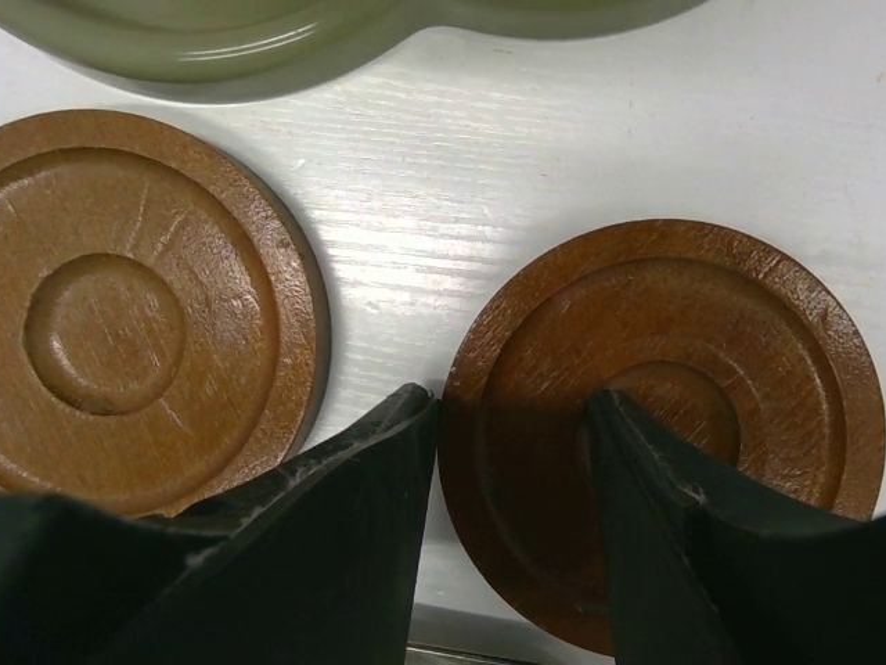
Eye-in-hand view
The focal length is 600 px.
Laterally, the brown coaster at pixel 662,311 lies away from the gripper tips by 4 cm right.
